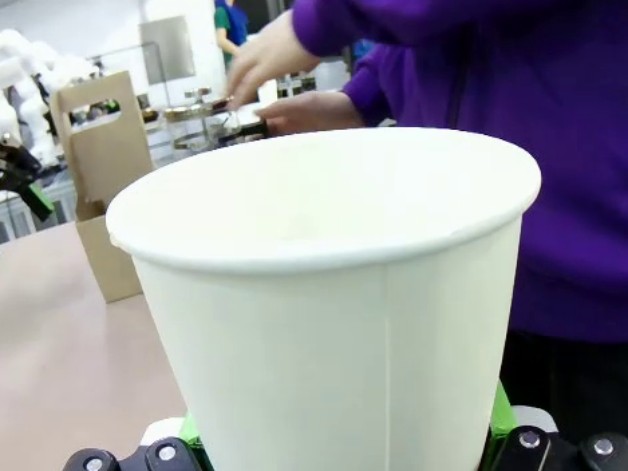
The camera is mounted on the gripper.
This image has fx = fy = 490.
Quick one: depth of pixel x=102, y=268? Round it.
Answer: 18 in
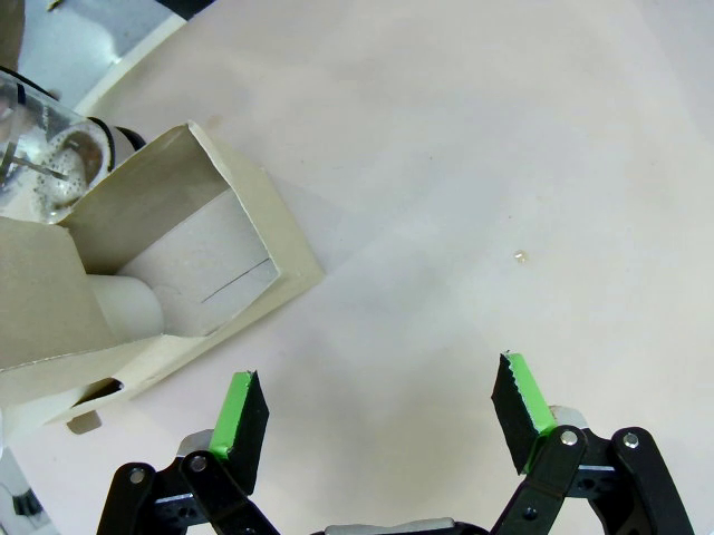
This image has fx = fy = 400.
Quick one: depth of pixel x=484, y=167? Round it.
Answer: 9 in
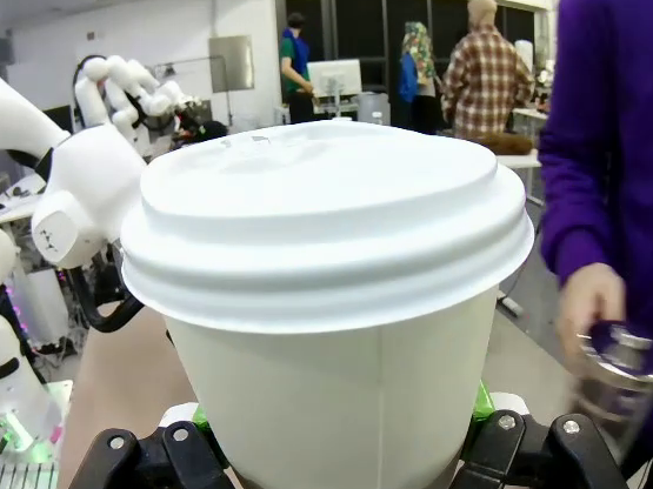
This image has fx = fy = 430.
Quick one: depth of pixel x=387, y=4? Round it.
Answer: 234 in
